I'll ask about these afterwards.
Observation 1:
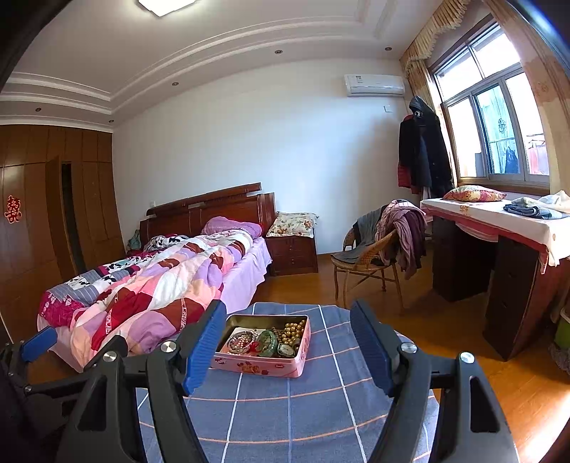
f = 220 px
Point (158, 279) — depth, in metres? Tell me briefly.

The depth is 0.99 m.

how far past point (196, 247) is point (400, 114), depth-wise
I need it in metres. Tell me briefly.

0.37 m.

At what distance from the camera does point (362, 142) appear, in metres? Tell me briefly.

Roughly 2.33 m from the viewpoint.

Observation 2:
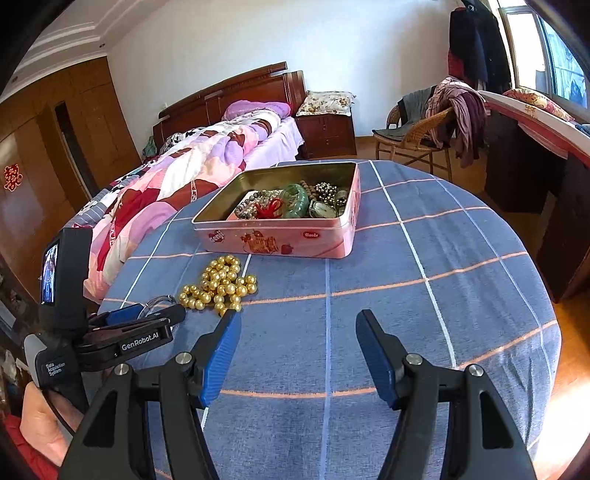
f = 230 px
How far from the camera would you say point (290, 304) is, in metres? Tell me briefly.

Depth: 0.20 m.

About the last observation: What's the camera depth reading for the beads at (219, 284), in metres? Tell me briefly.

Looks like 0.22 m.

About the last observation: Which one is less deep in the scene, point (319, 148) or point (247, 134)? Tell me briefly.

Point (247, 134).

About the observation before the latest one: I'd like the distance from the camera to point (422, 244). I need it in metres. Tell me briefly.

Approximately 1.15 m.

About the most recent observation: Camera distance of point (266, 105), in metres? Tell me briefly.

That's 1.70 m.

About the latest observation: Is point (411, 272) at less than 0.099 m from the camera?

No.

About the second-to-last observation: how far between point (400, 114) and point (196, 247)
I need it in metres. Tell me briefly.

They're about 2.86 m apart.

